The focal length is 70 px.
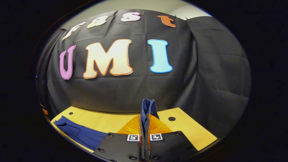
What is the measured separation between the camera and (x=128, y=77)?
0.568 m

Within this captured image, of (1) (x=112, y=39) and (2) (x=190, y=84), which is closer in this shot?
(1) (x=112, y=39)

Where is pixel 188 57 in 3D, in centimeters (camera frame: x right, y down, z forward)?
(44.0, -29.0, 57.9)

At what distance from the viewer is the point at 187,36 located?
0.525 metres

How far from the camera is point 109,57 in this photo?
52.7 cm

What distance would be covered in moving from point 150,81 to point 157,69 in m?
0.134

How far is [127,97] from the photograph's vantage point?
600 mm

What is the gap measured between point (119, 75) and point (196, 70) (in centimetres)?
76.7

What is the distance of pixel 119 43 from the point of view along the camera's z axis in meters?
0.507

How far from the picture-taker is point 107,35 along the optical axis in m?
0.499

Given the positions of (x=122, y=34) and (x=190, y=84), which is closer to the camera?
(x=122, y=34)

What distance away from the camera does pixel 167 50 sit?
55.2 centimetres

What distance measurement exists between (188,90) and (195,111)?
0.916 feet

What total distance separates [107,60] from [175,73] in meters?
0.608

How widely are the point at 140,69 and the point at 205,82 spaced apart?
2.077 feet

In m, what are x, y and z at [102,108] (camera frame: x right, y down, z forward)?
(-0.420, 0.285, 0.586)

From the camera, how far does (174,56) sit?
1.869 feet

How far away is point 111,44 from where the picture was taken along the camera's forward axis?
513 mm

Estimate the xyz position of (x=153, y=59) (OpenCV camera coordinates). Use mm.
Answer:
(75, -217, 558)

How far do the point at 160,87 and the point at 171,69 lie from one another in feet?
0.690
